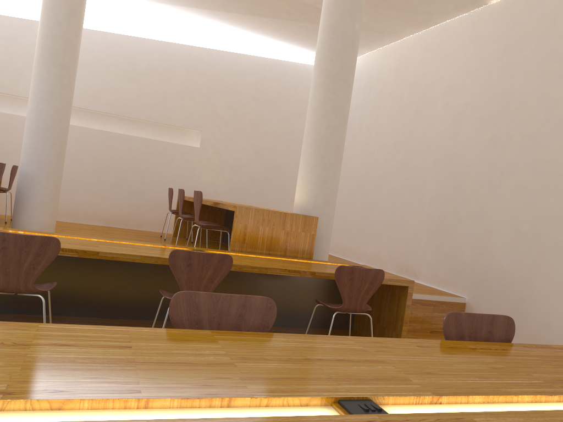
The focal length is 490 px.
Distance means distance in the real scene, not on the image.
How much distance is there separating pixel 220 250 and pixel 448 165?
2.96 meters

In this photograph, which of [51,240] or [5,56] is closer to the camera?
[51,240]

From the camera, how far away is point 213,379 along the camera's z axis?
3.76ft

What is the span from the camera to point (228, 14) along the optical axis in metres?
6.79

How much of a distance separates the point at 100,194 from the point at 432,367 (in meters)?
6.45

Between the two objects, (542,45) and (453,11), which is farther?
(453,11)

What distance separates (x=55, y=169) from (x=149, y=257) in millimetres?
2752

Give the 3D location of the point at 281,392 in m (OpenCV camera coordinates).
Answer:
(0.00, 0.42, 1.13)

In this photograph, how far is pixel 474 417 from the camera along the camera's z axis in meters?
1.15

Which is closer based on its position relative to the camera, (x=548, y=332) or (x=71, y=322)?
(x=71, y=322)

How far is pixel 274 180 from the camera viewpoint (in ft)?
26.4

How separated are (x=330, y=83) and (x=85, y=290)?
115 inches

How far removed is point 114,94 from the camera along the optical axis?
7091mm

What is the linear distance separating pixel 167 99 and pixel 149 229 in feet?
6.53

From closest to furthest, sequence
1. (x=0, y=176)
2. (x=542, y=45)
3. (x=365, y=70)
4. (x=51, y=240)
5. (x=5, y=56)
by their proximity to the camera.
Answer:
(x=51, y=240) < (x=542, y=45) < (x=0, y=176) < (x=5, y=56) < (x=365, y=70)

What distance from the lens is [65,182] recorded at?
693cm

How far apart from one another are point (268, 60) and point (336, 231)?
2.97 m

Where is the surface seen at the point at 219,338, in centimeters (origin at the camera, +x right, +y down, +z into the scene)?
(-19, 39, 149)

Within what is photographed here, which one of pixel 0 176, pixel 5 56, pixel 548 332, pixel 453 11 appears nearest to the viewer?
pixel 548 332

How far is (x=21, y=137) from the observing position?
6.70 meters

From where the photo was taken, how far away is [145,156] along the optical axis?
730cm

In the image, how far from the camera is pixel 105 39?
701 centimetres

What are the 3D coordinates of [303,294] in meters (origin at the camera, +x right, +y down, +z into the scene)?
(0.19, 0.73, 4.27)
